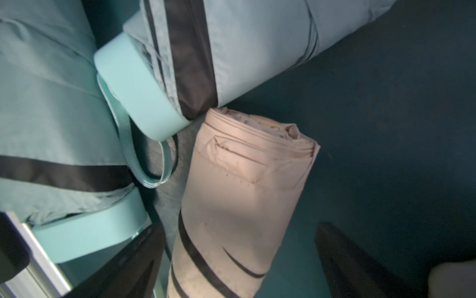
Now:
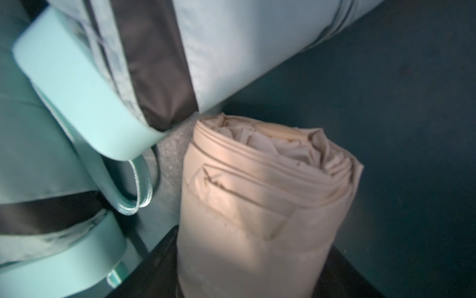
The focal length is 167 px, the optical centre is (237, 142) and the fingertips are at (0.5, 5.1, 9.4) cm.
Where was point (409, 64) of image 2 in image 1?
[361, 82]
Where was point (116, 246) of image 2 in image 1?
[140, 213]
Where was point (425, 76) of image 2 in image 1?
[372, 91]
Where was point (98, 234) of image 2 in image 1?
[129, 200]
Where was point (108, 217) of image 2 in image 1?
[135, 190]
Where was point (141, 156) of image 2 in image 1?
[165, 142]
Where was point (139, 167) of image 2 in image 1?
[165, 149]
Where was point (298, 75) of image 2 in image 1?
[283, 87]
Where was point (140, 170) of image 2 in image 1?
[165, 151]
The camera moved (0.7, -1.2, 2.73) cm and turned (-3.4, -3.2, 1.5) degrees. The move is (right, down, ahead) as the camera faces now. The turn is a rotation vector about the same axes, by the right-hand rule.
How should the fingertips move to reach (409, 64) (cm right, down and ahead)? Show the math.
Match in image 1: (361, 82)
Lens distortion: small
Without the rotation = (361, 82) rotated by (3.4, 3.2, -1.5) degrees = (378, 64)
Shift in x = 378 - 409 = -31 px
Pixels from centre = 378 - 237 = 141 px
Depth = (focal length * move right - pixels from centre * move ahead) / shift = (167 * 0.7 - 141 * 2.73) / (-31) = (116.9 - 384.93) / (-31) = -268.03 / (-31) = 8.6 cm
Right of the camera ~ 8.9 cm
Down from the camera ~ -3.8 cm
Offset = (right, down, depth) - fingertips = (8.9, -3.8, 8.6) - (0.5, 5.1, 9.4) = (8.4, -8.9, -0.8) cm
Between the fingers? no
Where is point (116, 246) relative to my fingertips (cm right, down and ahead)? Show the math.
Match in image 1: (140, 213)
Lens distortion: small
Without the rotation = (140, 213) rotated by (3.4, 3.2, -1.5) degrees = (156, 202)
Shift in y = 202 - 246 = -44 px
Pixels from centre = 202 - 142 = 60 px
Depth = (focal length * move down - pixels from centre * move ahead) / shift = (167 * (-1.2) - 60 * 2.73) / (-44) = (-200.4 - 163.8) / (-44) = -364.2 / (-44) = 8.3 cm
Right of the camera ~ -6.0 cm
Down from the camera ~ 4.8 cm
Offset = (right, down, depth) - fingertips = (-6.0, 4.8, 8.3) - (0.5, 5.1, 9.4) = (-6.5, -0.3, -1.1) cm
Between the fingers? no
